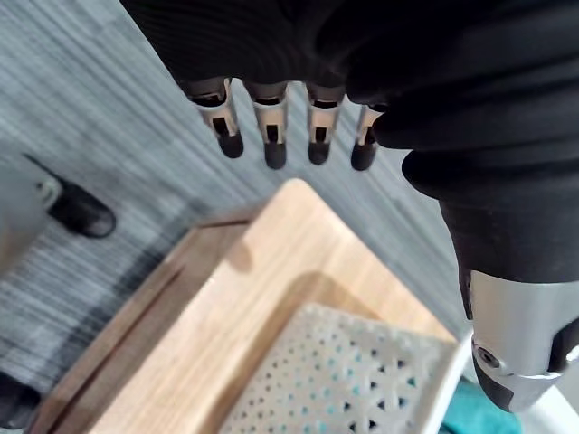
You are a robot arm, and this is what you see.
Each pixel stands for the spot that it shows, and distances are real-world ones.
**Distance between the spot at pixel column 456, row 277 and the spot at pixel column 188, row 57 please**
1317 mm

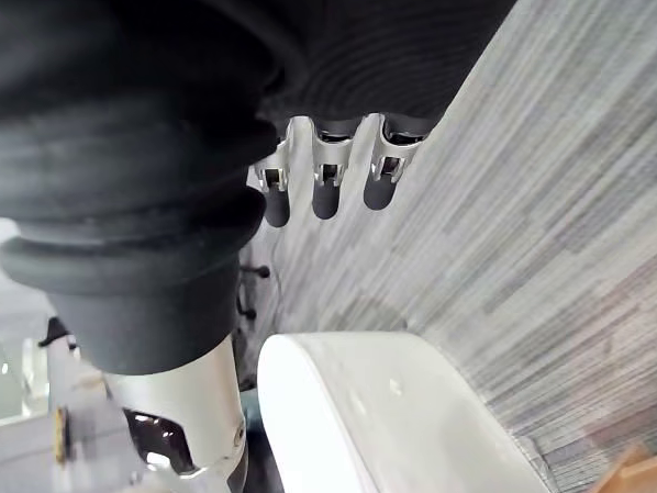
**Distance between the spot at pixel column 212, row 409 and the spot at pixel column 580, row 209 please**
691 mm

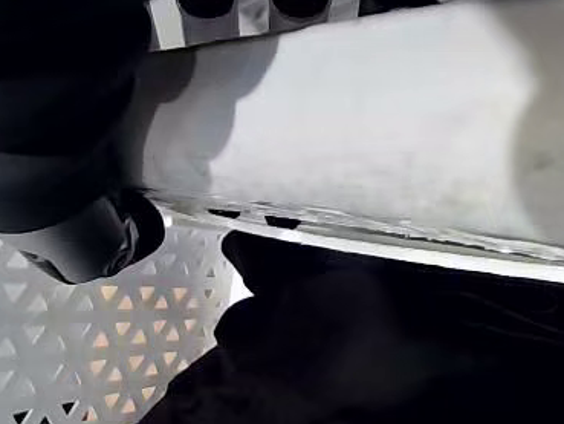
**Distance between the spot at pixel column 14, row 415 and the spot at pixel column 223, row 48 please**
172 mm

